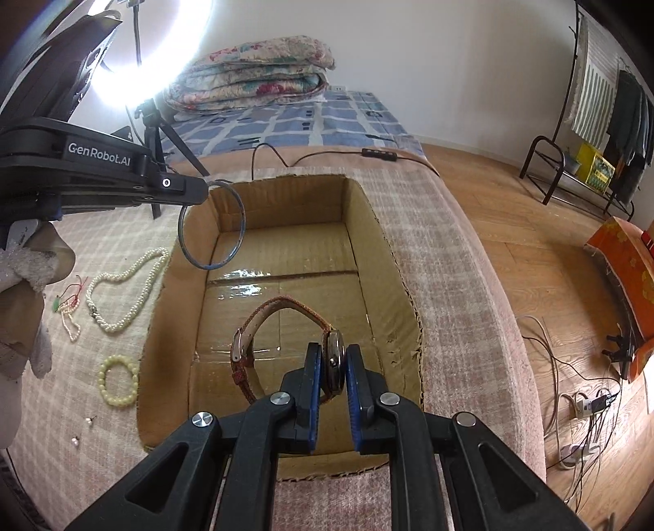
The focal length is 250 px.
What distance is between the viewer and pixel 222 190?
0.812 feet

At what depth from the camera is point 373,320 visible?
0.208 meters

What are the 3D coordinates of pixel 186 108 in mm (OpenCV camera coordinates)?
(-634, -778, 777)

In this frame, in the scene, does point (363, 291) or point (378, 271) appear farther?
point (363, 291)

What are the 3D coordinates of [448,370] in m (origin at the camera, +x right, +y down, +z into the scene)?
(0.101, 0.074, 0.188)

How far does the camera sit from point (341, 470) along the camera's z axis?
0.096 metres

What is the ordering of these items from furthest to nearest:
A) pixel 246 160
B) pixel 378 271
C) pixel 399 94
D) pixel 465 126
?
pixel 465 126, pixel 399 94, pixel 246 160, pixel 378 271

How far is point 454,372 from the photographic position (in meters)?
0.186

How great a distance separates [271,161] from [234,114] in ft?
2.014

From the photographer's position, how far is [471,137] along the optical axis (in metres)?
1.320

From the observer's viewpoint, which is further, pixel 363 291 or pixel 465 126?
pixel 465 126

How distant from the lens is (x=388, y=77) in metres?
1.084

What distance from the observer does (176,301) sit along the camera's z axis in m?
0.178

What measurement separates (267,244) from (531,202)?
1.540m

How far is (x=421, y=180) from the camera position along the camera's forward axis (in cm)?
37.2

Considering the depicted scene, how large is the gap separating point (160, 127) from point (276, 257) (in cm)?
32.0

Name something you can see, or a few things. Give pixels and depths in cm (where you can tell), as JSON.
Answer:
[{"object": "brown strap", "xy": [281, 304], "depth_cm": 14.7}, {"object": "pearl necklace", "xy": [135, 269]}, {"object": "wristwatch", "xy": [334, 361], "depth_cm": 11.2}, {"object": "bangle", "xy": [241, 217]}, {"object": "open cardboard box", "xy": [369, 212], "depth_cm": 21.7}, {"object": "black tripod", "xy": [153, 134], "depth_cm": 27.7}]

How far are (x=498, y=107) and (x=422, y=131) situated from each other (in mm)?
622
